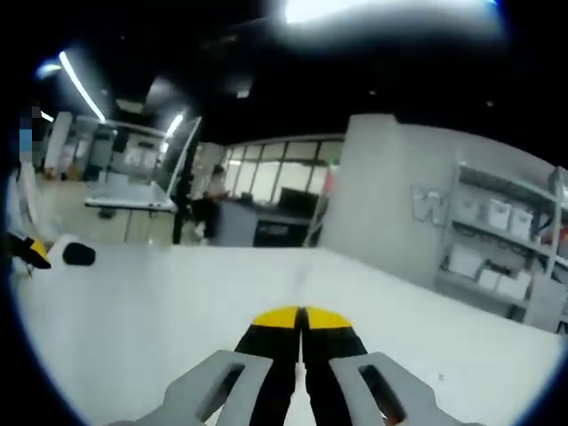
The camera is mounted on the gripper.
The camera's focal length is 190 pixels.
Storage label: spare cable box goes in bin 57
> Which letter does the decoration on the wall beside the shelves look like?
It is shaped like the letter W.
> How far away from the viewer does the spot at pixel x=213, y=191 sit, in feet?
roughly 9 ft
> Estimate how far from the lens the spot at pixel x=227, y=201 is. Use feet.
roughly 8 ft
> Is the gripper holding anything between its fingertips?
No, the fingertips are closed together with nothing visible between them.
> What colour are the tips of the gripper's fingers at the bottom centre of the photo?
Yellow
> What's the spatial distance between the spot at pixel x=200, y=301 and the spot at pixel x=213, y=191, in feet?
roughly 9 ft
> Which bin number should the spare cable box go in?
Bin 57
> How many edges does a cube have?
A cube has twelve edges.
